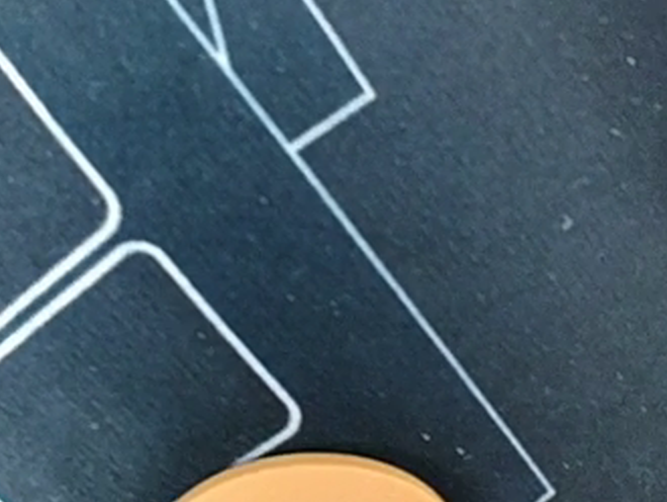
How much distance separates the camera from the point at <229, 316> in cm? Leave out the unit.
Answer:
8.4
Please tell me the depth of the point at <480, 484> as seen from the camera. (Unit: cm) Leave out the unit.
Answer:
9.6
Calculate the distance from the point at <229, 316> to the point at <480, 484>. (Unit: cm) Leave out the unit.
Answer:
4.5
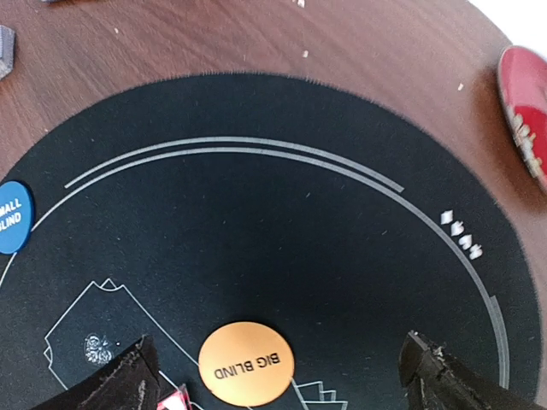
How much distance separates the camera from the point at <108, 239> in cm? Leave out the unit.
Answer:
14.1
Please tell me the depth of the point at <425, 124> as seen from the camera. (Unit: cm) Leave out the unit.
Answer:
17.1
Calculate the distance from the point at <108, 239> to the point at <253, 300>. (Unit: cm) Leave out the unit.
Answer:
8.7
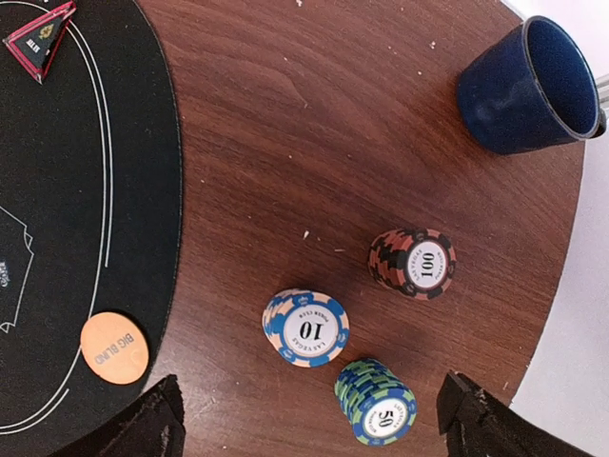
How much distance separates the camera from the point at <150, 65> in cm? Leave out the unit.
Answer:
17.9
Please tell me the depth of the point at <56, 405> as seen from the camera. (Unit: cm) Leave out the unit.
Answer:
15.8
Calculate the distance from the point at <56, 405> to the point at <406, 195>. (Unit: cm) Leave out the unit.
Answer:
29.6
